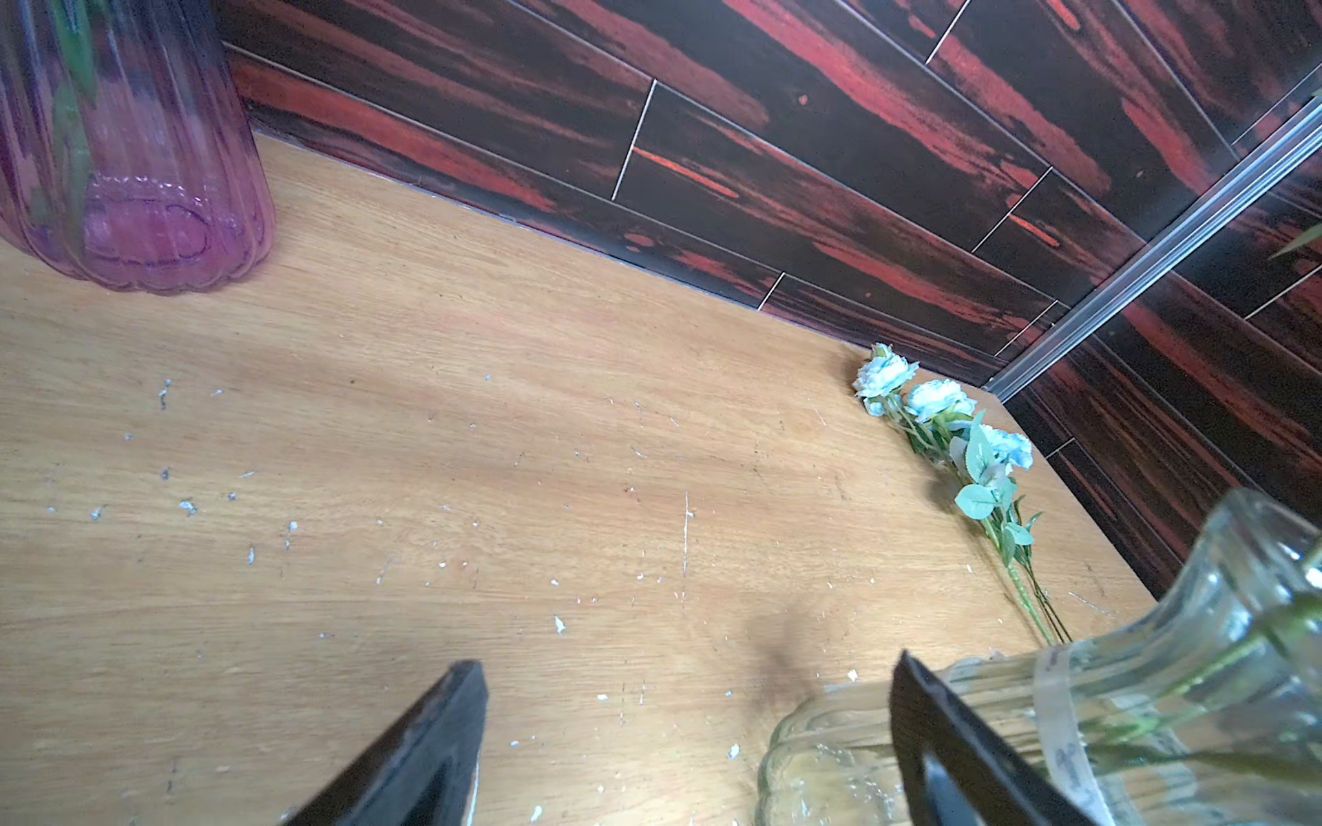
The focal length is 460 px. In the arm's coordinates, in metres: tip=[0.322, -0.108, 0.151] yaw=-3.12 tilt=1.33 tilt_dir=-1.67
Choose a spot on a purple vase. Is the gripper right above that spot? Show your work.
Purple vase: at (136, 164)
Spot straight below the gripper: (516, 816)
Gap right in the image ≈ -0.244 m
Gap up in the image ≈ 0.197 m
Image right, in the arm's axes = (cos(yaw), sin(yaw)) = (cos(-3.12), sin(-3.12)) = (-1.000, -0.022)
Image up, in the arm's axes = (-sin(yaw), cos(yaw)) = (0.022, -1.000)
Move = gap right × image right + gap up × image up = -0.244 × (-1.000, -0.022) + 0.197 × (0.022, -1.000) = (0.248, -0.192) m
New position = tip + move = (0.322, -0.108) + (0.248, -0.192) = (0.570, -0.300) m
Length of the move = √(0.248² + (-0.192)²) = 0.314 m
Lined up (within 0.02 m)? 0.314 ≥ 0.02, so no
